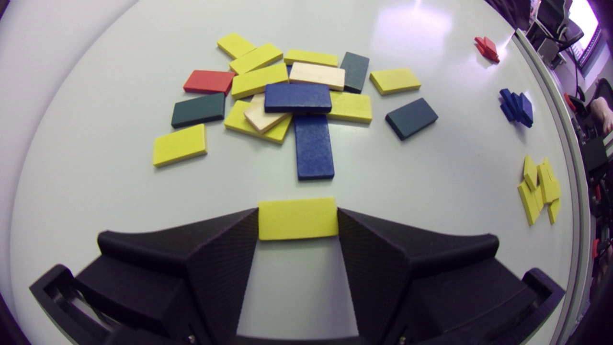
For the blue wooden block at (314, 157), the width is 0.021 meters.
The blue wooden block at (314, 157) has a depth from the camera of 0.127 meters.
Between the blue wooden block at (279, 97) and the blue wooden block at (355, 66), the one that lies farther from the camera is the blue wooden block at (355, 66).
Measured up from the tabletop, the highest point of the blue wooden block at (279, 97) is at 0.016 meters.
